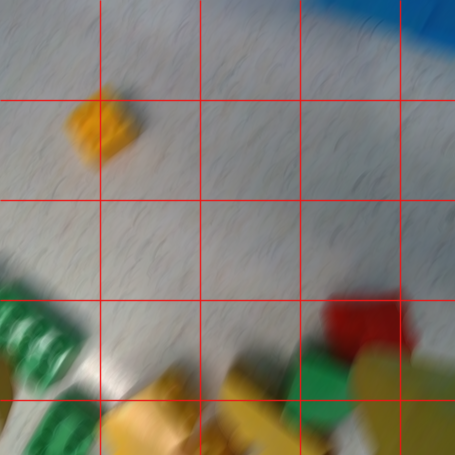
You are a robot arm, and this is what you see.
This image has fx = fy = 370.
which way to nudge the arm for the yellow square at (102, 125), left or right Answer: I'd say left.
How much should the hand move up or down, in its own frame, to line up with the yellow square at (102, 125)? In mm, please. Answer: Roughly 31 millimeters up.
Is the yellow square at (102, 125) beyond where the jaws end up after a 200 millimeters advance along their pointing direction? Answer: No
